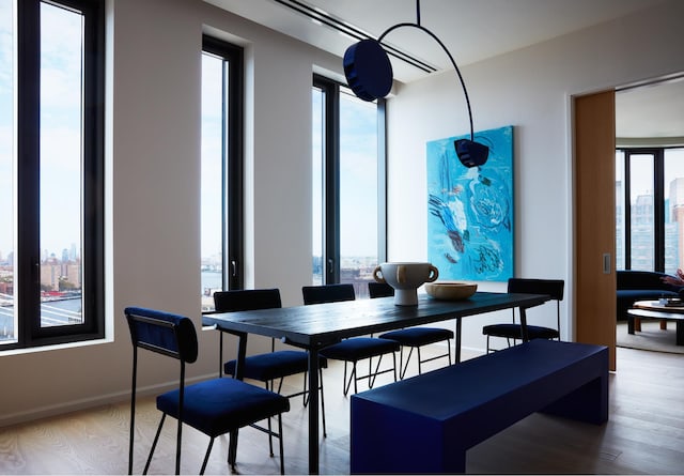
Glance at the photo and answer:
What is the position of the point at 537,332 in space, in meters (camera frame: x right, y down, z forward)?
(1.52, 0.73, 4.02)

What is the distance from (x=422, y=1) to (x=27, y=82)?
9.53ft

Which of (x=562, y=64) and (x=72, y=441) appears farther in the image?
(x=562, y=64)

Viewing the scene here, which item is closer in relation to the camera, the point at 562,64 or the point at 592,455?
the point at 592,455

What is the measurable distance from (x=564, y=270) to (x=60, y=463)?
4114 mm

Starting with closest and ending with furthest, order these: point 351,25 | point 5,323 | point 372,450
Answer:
point 372,450 < point 5,323 < point 351,25

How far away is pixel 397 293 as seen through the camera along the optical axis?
291 centimetres

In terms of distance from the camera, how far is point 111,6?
12.0ft

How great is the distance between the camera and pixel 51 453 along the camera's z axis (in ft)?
8.91

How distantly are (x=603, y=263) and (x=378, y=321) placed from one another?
306 centimetres

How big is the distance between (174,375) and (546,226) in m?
3.52

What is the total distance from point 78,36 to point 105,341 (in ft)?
7.15

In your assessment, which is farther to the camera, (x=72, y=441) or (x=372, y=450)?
(x=72, y=441)

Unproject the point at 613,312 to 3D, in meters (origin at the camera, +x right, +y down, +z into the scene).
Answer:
(2.35, 0.65, 4.46)

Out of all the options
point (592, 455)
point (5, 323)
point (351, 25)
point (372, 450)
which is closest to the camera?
point (372, 450)

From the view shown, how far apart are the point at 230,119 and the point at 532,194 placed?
2902 millimetres

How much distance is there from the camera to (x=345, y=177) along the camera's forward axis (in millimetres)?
5719

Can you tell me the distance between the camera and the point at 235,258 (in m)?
4.56

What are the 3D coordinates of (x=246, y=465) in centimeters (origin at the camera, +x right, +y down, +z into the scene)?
(-48, 113, 256)

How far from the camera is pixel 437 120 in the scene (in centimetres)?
567

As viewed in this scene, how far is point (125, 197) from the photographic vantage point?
3697mm

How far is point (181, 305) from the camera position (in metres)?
4.02

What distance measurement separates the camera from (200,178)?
13.7 ft
